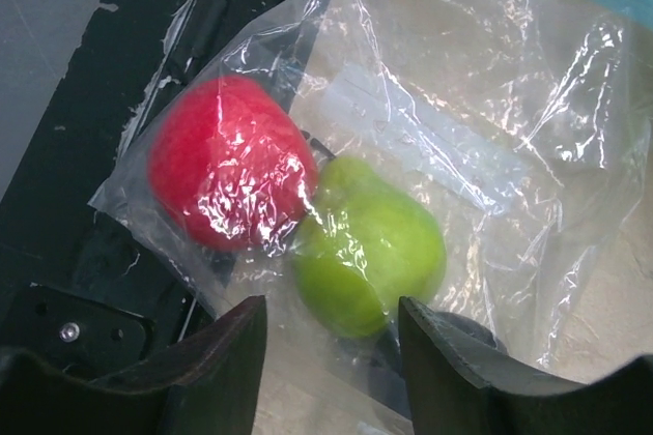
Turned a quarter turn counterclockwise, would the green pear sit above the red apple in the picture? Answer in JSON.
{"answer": "yes"}
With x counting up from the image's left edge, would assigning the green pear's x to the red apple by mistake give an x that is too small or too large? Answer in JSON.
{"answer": "too large"}
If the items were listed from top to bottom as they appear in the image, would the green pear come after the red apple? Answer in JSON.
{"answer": "yes"}
